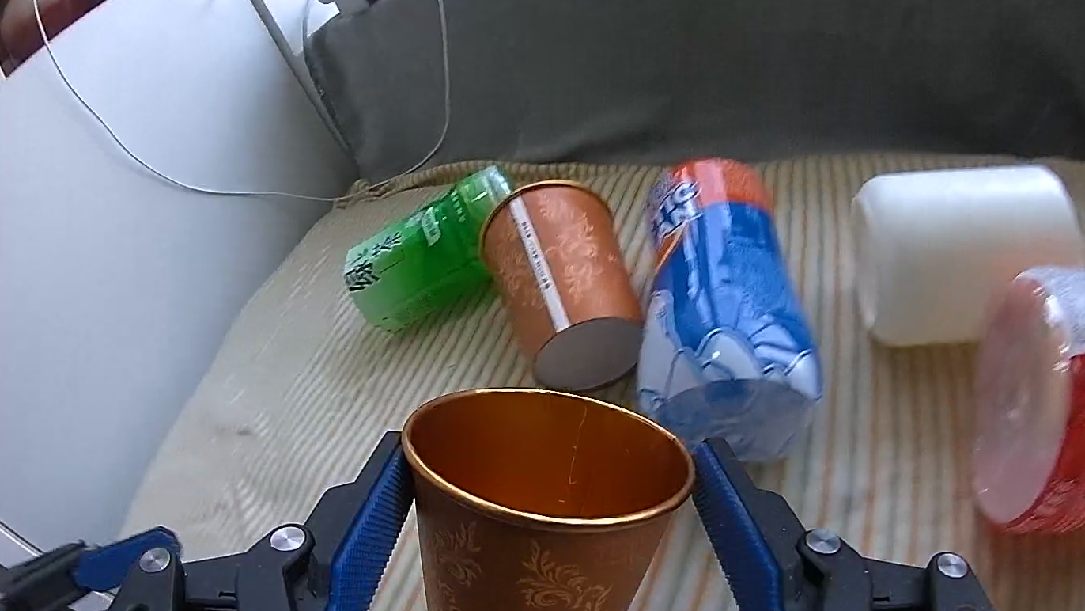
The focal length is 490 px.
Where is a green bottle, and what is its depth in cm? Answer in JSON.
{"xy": [420, 268], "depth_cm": 29.1}
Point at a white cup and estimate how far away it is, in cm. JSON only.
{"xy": [957, 253], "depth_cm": 13.2}
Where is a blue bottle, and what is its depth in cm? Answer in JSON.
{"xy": [728, 332], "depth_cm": 14.8}
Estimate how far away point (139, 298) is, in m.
0.380
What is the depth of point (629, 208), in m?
0.328
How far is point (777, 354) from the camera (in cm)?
14.2
